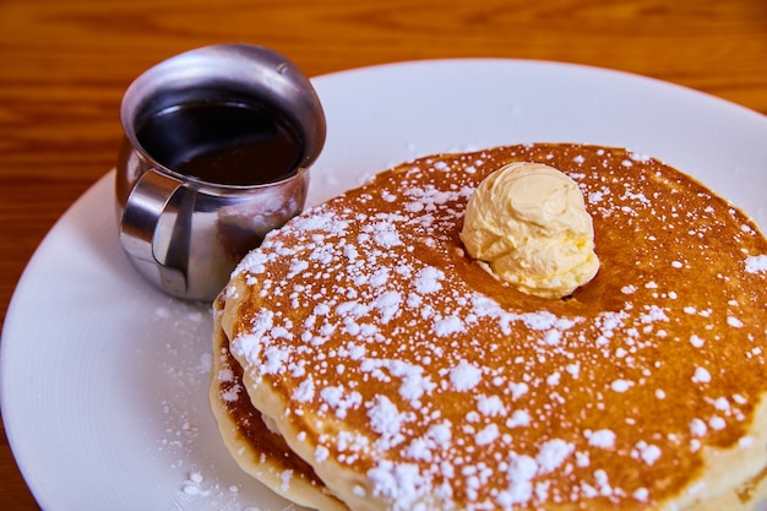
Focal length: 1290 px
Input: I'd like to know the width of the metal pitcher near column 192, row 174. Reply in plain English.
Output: About 62 millimetres.
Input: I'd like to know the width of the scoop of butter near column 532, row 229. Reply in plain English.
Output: About 40 millimetres.
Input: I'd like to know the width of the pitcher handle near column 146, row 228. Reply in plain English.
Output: About 11 millimetres.
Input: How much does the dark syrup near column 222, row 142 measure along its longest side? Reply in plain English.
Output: Probably 53 millimetres.
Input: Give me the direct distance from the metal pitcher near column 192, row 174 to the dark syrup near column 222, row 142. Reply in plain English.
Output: Somewhere around 17 millimetres.
